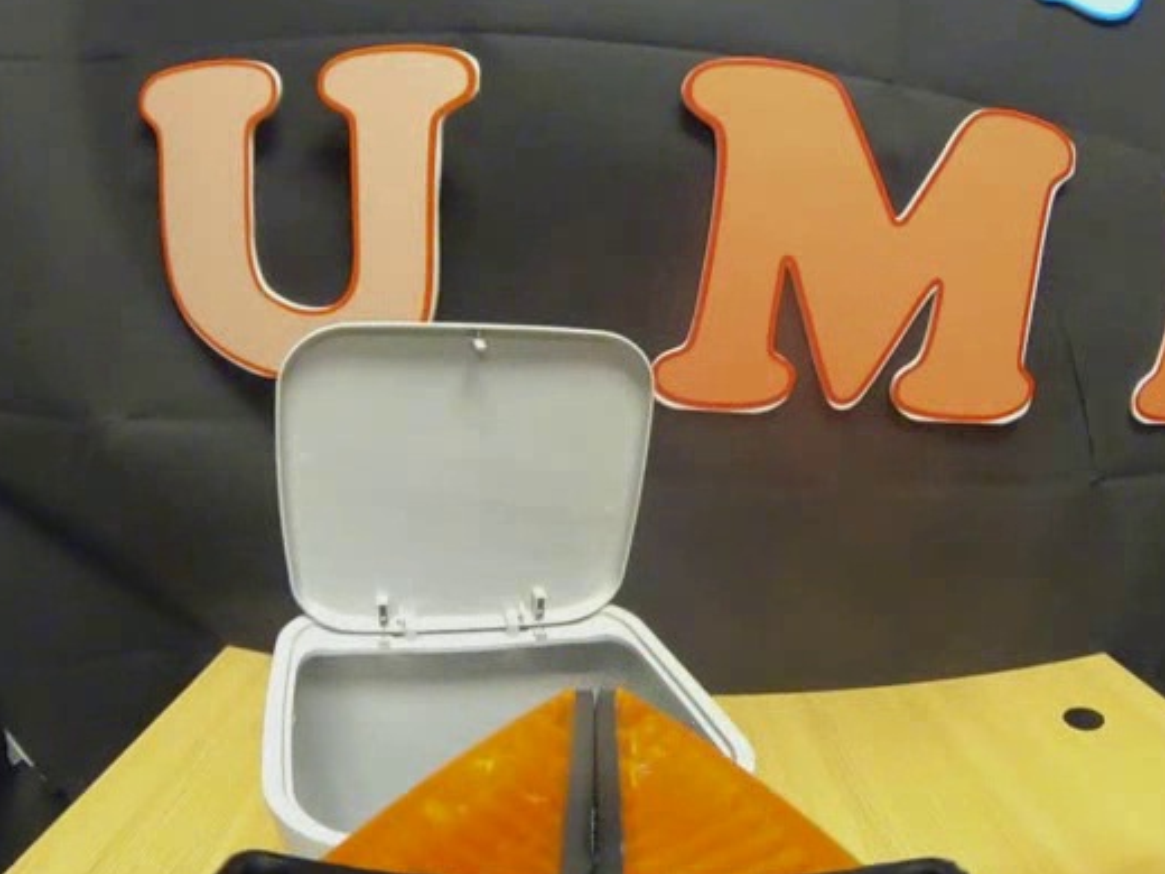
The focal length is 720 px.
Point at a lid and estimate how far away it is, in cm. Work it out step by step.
Location: (462, 426)
Edges: (278, 477), (641, 477)
Apparent span = 641 - 278 = 363 px
Actual span ≈ 21.1 cm
Distance from the camera = focal length * actual span / apparent span = 720 * 21.1 / 363 = 41.9 cm
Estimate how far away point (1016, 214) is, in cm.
54.5
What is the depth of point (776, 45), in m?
0.518
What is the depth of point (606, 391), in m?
0.408
